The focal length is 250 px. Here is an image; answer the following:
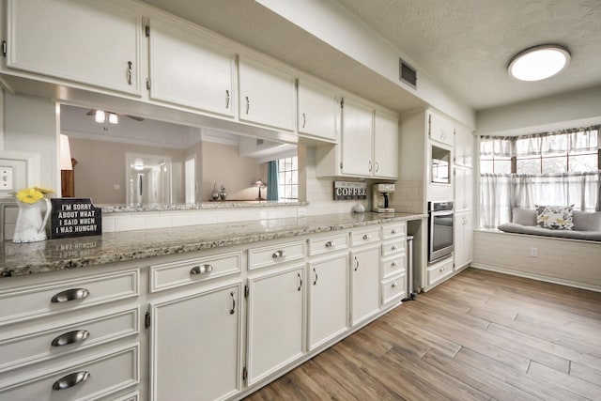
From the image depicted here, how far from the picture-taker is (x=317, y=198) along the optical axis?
258 cm

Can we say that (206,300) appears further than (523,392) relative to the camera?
No

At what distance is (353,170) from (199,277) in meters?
1.79

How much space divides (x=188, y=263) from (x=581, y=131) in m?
5.17

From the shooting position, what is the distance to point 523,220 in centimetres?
377

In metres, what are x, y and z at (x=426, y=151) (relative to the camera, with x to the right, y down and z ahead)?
(1.46, -0.56, 2.84)

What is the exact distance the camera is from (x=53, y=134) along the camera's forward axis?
1.30 metres

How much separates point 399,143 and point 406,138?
0.31 feet

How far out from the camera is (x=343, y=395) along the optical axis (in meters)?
1.42

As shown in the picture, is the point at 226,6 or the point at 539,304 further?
the point at 539,304

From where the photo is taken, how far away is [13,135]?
3.95ft

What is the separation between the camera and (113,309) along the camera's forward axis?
3.10 ft

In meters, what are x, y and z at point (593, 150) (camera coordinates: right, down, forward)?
(4.04, -0.68, 3.38)

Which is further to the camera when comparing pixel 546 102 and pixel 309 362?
pixel 546 102

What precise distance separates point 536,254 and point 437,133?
2227 millimetres

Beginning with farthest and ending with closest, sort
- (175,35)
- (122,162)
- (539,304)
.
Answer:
(122,162), (539,304), (175,35)

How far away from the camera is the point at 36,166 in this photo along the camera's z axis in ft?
4.02

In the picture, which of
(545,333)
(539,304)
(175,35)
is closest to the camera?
(175,35)

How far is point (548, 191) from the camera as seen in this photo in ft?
12.2

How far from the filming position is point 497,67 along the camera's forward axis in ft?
8.45

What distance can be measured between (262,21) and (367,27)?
939 millimetres

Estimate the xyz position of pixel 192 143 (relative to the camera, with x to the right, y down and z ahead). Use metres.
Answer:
(-2.72, -1.45, 6.22)

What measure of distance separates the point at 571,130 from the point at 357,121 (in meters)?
3.44
